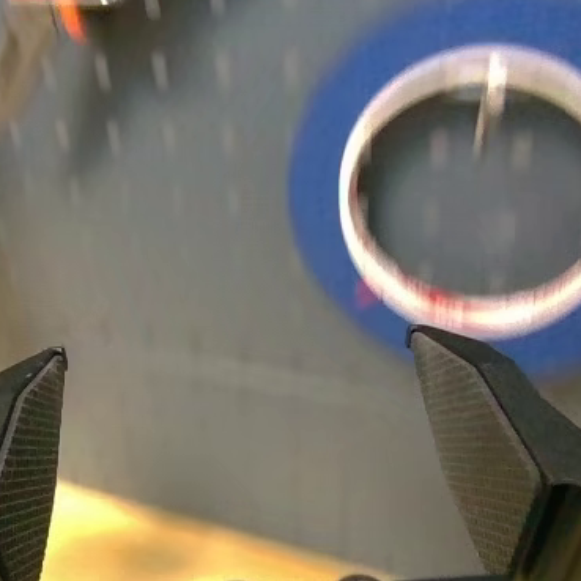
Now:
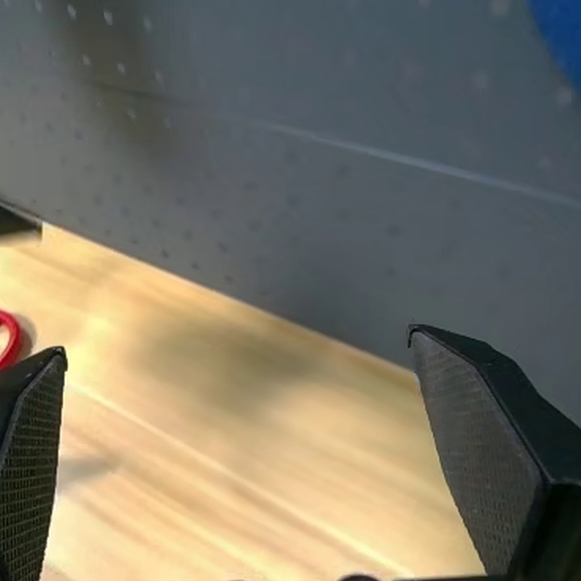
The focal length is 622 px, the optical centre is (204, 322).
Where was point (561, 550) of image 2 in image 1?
on the gripper
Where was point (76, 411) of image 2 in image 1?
out of view
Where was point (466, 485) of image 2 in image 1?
on the gripper
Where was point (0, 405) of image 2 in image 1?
on the gripper
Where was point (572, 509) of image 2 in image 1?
on the gripper
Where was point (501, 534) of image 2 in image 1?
on the gripper
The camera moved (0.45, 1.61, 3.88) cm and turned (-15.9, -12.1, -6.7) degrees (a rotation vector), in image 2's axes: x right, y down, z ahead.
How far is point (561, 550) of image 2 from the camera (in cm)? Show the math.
Match in image 1: it moves with the camera, so can't triangulate
Depth by eye: about 8.3 cm
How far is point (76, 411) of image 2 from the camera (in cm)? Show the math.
Match in image 1: out of view, so can't triangulate
Depth by eye: about 35.0 cm
